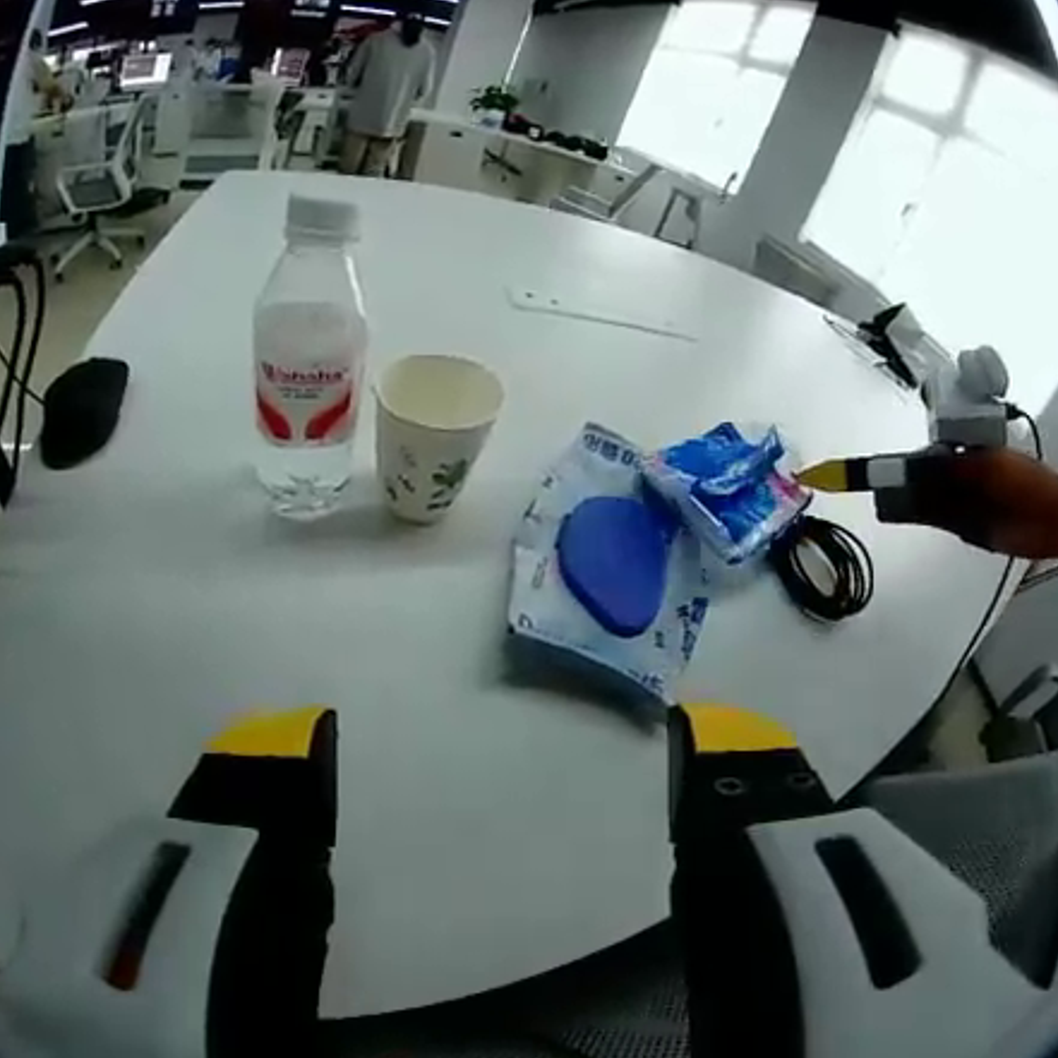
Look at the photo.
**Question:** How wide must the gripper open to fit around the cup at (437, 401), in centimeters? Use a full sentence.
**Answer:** A grasp on the cup at (437, 401) requires a jaw opening of about 5.5 centimeters.

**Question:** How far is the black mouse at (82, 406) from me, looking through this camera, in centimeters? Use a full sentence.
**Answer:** Relative to the camera, the black mouse at (82, 406) sits at a depth of 24.6 centimeters.

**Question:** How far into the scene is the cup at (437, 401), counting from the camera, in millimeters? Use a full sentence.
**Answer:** The camera is separated from the cup at (437, 401) by 292 millimeters.

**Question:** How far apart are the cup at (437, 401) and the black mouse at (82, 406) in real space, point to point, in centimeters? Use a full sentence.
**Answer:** The real-world distance between the cup at (437, 401) and the black mouse at (82, 406) is approximately 24.5 centimeters.

